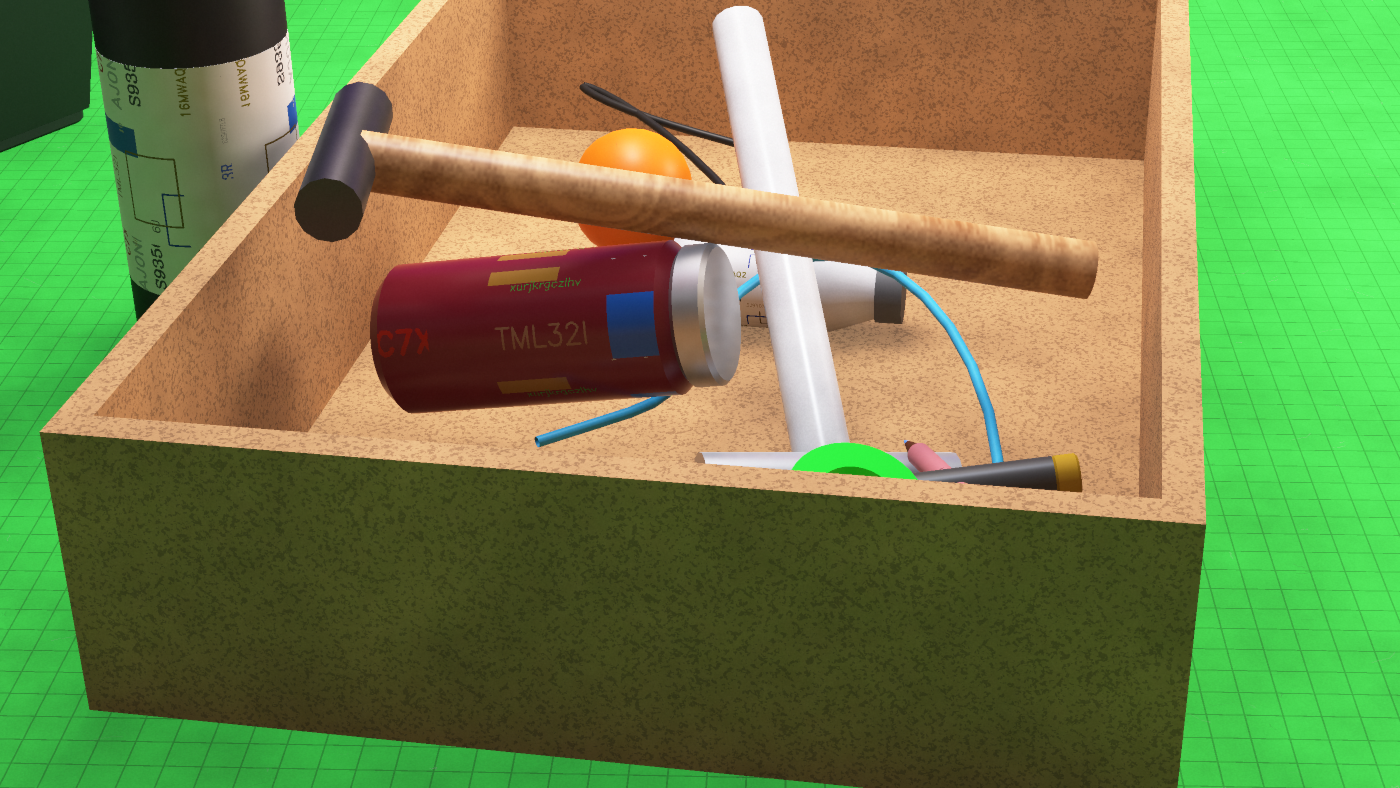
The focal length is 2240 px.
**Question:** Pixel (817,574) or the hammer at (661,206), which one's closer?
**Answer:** Pixel (817,574).

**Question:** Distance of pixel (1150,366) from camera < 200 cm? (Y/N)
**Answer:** Y.

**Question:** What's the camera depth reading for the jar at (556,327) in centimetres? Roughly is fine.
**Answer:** 92 cm.

